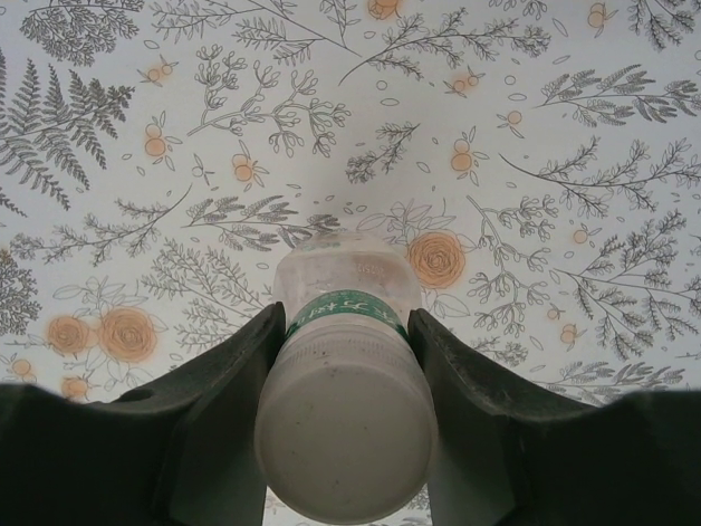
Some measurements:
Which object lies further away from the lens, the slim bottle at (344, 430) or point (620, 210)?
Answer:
Point (620, 210)
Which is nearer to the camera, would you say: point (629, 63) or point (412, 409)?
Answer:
Point (412, 409)
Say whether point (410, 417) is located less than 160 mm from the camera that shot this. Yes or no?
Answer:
Yes
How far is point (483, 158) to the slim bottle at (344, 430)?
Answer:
228 mm
